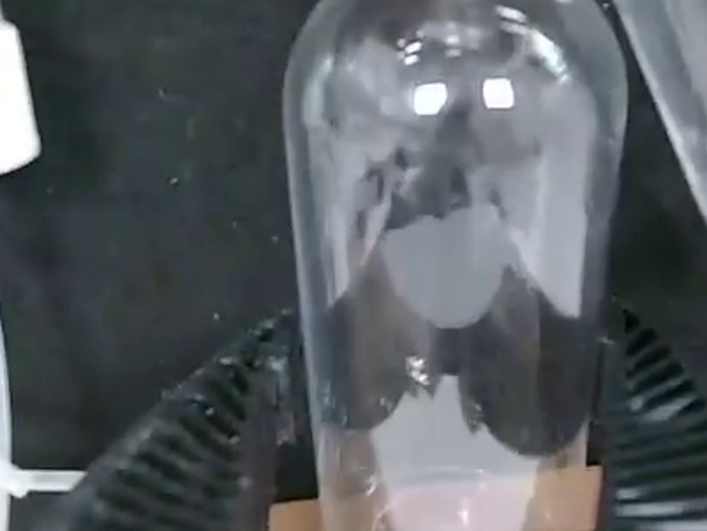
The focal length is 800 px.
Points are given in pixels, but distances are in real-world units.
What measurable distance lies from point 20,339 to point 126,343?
0.018m

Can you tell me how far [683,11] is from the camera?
4.59 inches

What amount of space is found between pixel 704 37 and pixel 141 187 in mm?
91

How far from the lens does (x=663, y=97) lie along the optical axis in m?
0.124

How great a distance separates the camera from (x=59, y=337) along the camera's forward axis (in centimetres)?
14.4

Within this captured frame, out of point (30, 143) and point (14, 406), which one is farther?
point (14, 406)

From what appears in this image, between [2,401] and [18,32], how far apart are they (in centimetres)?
6.2

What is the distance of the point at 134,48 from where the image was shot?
120 millimetres

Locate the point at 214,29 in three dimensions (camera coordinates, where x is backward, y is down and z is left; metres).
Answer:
(-0.119, -0.035, 0.021)

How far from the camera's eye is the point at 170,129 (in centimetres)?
12.7

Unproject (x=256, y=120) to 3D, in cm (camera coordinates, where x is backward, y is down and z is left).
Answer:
(-12.6, -2.3, 1.5)

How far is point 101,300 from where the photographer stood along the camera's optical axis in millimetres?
141

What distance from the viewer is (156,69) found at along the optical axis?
0.122 metres

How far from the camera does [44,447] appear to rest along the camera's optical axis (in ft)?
0.510

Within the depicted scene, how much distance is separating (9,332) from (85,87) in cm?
4.7

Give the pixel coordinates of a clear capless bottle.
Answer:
(450, 244)
